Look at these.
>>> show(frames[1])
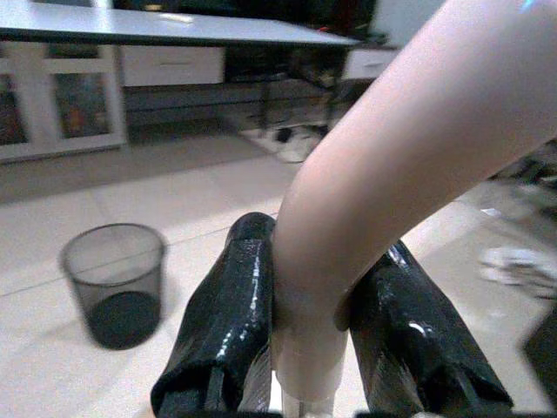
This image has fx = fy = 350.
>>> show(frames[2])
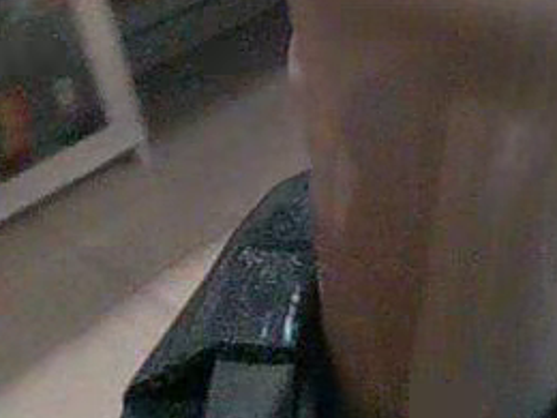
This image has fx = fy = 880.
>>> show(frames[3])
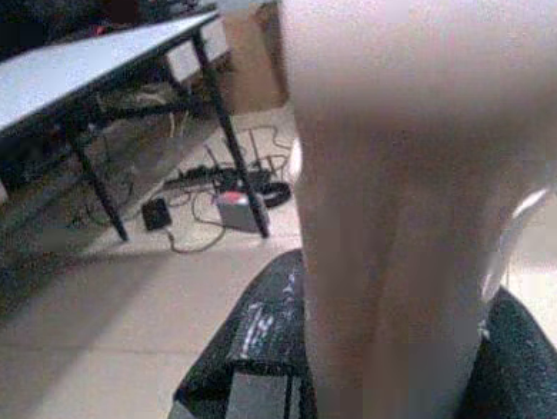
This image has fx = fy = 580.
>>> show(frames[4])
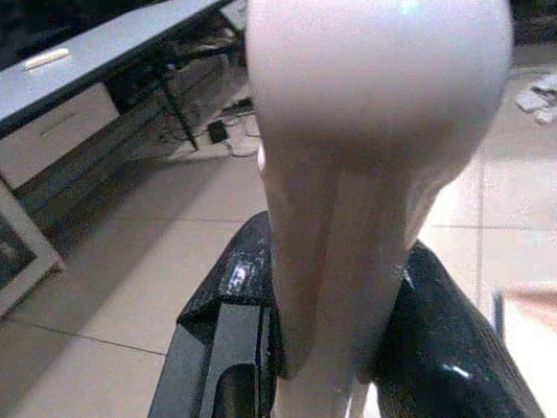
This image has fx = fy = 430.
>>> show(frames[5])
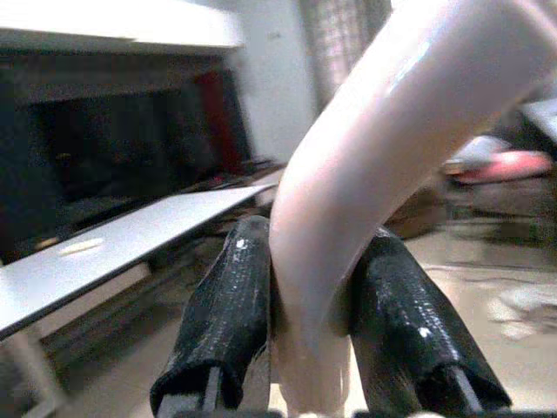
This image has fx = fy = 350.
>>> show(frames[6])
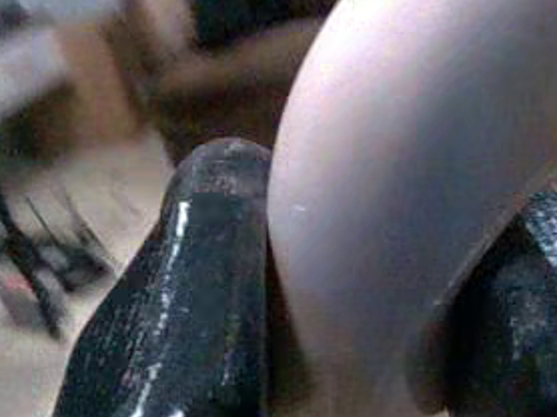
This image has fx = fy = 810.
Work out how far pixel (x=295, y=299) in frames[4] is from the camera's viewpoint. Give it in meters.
approximately 0.063 m

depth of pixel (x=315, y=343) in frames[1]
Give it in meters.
approximately 0.079 m

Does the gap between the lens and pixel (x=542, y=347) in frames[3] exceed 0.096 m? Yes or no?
no

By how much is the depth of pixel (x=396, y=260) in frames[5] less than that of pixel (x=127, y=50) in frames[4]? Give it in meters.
0.845 m

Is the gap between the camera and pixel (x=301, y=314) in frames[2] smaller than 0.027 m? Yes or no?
no

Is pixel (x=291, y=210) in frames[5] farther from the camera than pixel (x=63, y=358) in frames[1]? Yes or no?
no

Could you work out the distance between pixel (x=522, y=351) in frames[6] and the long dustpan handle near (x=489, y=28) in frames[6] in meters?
approximately 0.025 m

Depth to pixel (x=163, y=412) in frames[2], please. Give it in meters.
approximately 0.065 m

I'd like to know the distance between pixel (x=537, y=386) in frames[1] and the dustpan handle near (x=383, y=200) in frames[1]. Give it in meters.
approximately 1.123 m

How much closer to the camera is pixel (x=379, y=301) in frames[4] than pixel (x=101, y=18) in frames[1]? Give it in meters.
1.091 m

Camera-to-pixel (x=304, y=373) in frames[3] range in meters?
approximately 0.063 m

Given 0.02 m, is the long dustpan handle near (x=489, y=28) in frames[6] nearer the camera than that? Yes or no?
no

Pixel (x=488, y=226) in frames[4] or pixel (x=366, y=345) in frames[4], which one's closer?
pixel (x=366, y=345) in frames[4]

